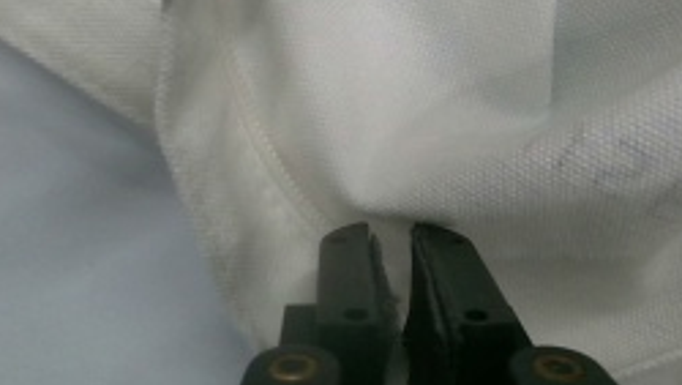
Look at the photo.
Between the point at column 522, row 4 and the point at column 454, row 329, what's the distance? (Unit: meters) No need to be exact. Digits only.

0.05

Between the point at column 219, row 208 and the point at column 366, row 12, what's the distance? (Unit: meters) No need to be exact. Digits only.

0.04

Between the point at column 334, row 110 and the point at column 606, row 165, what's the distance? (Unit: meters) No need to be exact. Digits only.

0.04

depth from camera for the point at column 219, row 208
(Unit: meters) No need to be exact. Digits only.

0.09

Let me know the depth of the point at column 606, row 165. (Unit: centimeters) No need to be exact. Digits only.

8

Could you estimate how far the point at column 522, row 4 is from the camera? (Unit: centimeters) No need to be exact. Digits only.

9

